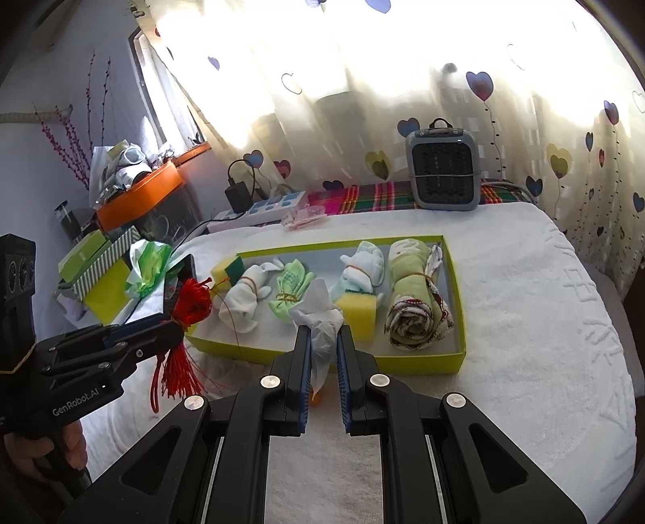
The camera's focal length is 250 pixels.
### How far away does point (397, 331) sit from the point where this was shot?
Around 19.4 cm.

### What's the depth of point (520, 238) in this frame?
It's about 24.5 cm away.

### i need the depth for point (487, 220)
The camera is 30.0 cm from point (487, 220).

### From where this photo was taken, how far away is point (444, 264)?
About 24.1 cm.

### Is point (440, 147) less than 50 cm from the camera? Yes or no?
yes

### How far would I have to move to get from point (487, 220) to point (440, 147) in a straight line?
Looks like 12.9 cm.

